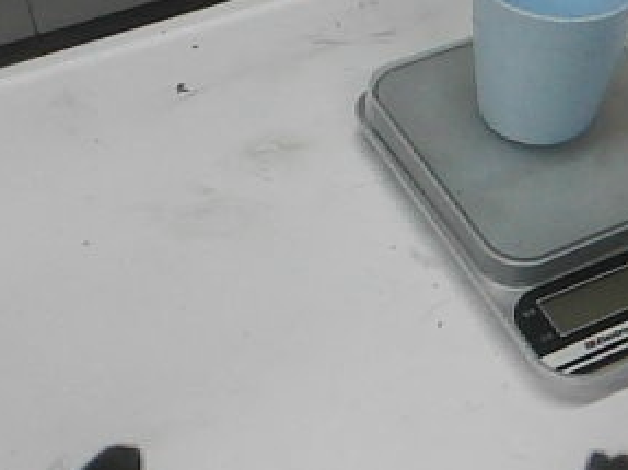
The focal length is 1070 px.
Along the viewing direction, how far away is point 154,204? Reply in plain English. About 21.1 inches.
Along the viewing direction, how far away is point 541,348? Reply in plain English. About 17.5 inches.
Along the viewing direction, how far away is point 436,71? Reply in plain English. About 21.1 inches.
Along the viewing direction, how far away is point 171,14? Reply in plain English. About 25.1 inches.
